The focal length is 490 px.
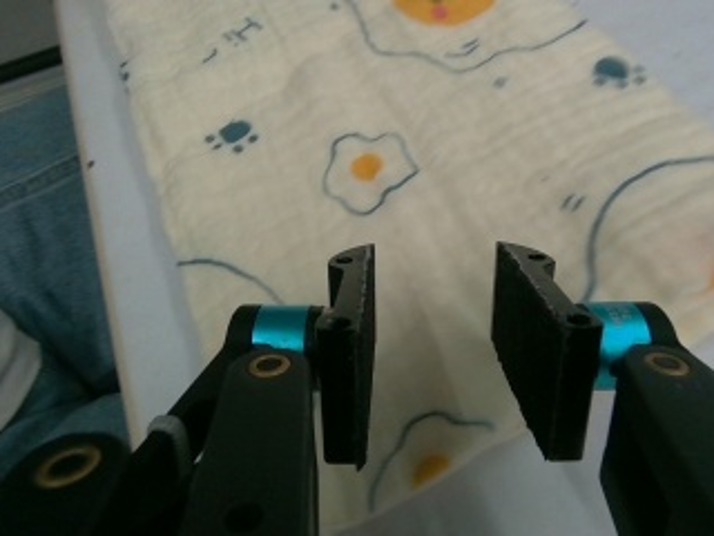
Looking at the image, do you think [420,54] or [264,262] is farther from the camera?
[420,54]

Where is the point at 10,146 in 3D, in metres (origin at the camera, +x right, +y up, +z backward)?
(-0.206, 0.073, -0.300)

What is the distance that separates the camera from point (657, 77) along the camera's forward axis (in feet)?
0.48

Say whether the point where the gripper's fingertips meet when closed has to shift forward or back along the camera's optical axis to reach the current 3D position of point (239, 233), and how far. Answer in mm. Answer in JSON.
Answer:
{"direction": "forward", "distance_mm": 37}

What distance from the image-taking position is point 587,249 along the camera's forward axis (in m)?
0.12

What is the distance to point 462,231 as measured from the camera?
0.13m

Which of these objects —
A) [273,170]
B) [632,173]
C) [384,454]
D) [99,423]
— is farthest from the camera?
[99,423]

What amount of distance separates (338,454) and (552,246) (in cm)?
8.3

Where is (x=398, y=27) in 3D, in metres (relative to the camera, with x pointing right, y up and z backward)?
(0.016, 0.090, -0.180)

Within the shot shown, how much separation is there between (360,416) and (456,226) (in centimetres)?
7.4

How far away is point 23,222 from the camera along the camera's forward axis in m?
0.29

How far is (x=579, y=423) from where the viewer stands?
0.228 ft

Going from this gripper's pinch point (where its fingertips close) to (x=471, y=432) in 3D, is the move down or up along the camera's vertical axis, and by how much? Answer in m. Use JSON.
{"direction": "down", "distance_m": 0.031}

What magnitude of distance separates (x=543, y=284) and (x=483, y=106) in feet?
0.31

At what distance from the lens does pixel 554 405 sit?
70mm

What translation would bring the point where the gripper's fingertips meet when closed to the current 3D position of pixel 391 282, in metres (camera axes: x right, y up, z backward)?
(-0.006, 0.003, -0.019)

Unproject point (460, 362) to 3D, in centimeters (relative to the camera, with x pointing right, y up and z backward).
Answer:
(2.5, -2.3, -11.7)

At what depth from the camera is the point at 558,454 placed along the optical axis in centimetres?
7.1

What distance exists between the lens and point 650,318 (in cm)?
7.3

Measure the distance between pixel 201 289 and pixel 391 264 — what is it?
0.06 metres

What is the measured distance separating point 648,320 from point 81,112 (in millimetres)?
202

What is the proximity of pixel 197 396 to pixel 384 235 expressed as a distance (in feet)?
0.26

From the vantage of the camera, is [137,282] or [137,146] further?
[137,146]

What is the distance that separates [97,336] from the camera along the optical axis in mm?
294

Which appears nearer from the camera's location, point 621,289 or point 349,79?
point 621,289

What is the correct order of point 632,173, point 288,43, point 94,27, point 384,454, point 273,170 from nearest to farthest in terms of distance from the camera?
point 384,454 → point 632,173 → point 273,170 → point 288,43 → point 94,27

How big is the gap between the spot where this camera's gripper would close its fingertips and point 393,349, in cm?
1.8
